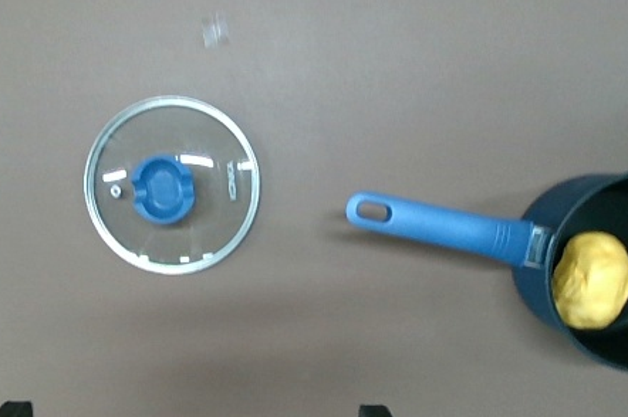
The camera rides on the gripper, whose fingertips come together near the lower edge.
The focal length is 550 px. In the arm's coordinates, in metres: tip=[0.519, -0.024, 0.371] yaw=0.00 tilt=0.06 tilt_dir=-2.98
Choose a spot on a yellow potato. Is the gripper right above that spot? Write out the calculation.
Yellow potato: pixel (593, 273)
Going straight down, the gripper lands at: (247, 233)
Error right in the picture ≈ 0.292 m
Error up in the picture ≈ -0.029 m
Picture right, in the arm's axes = (cos(yaw), sin(yaw)) = (cos(0.00), sin(0.00)) = (1.000, 0.000)
Picture up, in the arm's axes = (-sin(yaw), cos(yaw)) = (0.000, 1.000)
Move = error right * picture right + error up * picture up = 0.292 * (1.000, 0.000) + (-0.029) * (0.000, 1.000) = (0.292, -0.029) m
New position = tip + move = (0.519, -0.024) + (0.292, -0.029) = (0.811, -0.053) m
Length of the move = sqrt(0.292^2 + (-0.029)^2) = 0.293 m
Lined up (within 0.02 m)? 0.293 >= 0.02, so no
